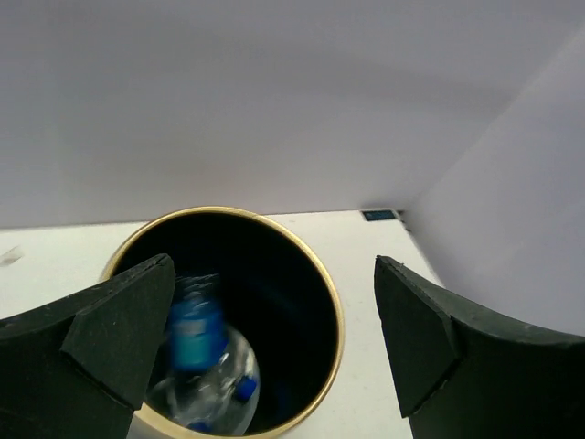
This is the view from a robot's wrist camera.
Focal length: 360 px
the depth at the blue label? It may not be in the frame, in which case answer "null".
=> 426 mm.
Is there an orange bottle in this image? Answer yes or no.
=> No.
